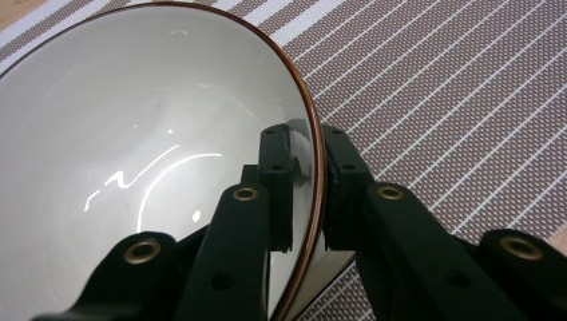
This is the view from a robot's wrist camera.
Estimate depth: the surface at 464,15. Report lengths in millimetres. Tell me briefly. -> Its depth is about 163 millimeters.
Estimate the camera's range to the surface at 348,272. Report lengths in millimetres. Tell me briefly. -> It's roughly 115 millimeters from the lens.
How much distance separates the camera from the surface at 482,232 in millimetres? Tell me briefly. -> That's 124 millimeters.
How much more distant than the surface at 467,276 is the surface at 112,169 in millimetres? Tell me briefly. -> Close to 97 millimeters.
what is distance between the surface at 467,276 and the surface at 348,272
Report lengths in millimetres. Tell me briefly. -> I'd say 70 millimeters.
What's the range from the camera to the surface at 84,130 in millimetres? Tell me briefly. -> That's 141 millimeters.
